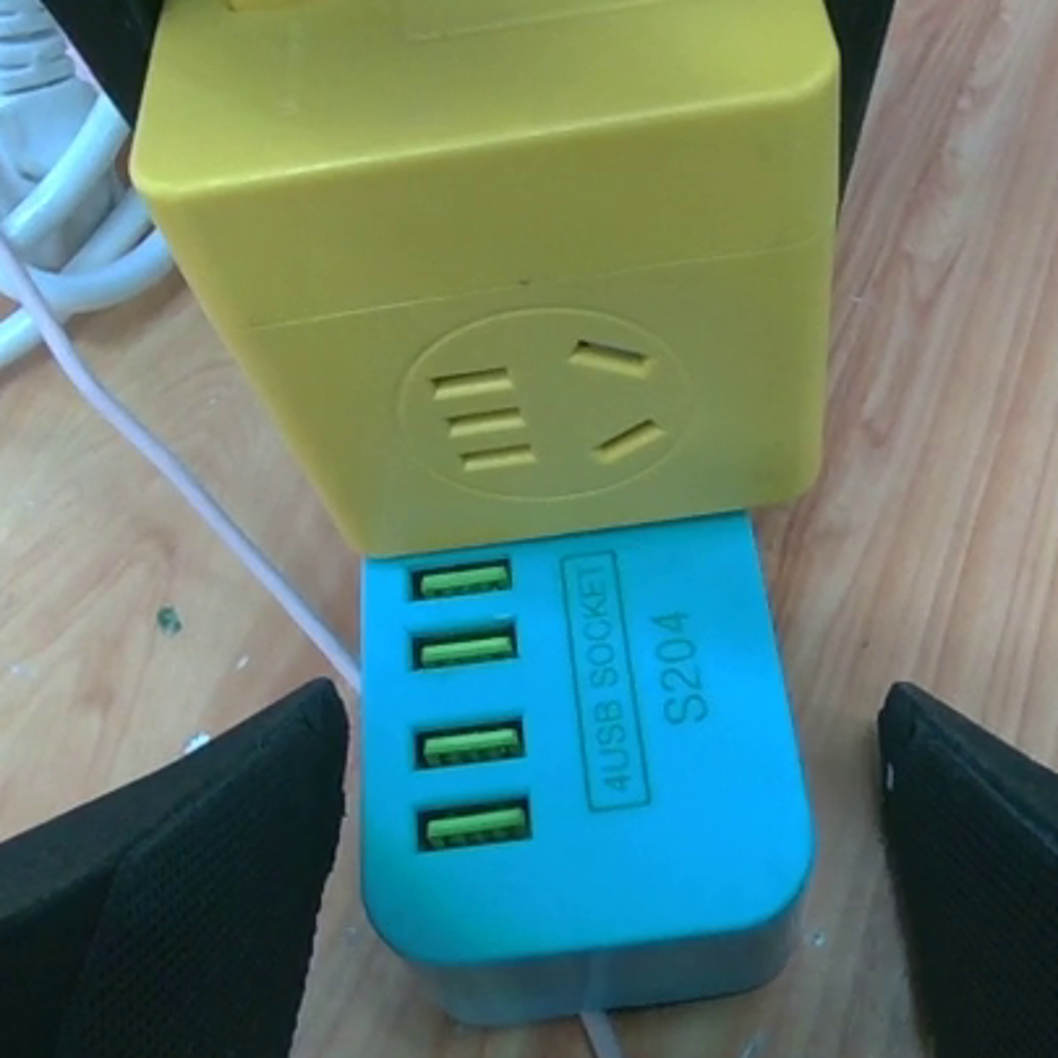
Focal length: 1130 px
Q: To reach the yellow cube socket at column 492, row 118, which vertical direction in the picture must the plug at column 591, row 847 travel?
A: up
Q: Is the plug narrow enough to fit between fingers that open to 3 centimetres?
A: no
